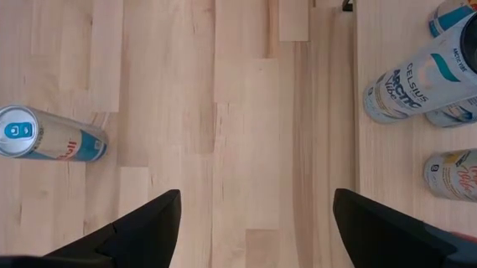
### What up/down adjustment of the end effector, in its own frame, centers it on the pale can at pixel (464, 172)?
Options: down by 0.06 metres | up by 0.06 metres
down by 0.06 metres

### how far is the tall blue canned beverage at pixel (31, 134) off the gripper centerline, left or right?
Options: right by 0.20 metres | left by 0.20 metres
left by 0.20 metres

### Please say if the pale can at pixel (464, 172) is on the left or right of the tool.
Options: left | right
right

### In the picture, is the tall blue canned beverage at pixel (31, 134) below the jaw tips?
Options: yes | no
no

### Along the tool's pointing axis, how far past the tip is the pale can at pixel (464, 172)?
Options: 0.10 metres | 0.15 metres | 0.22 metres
0.15 metres

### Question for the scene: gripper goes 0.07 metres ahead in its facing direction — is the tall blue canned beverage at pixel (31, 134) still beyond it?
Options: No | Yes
Yes

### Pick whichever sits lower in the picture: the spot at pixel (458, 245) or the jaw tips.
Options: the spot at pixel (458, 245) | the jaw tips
the spot at pixel (458, 245)

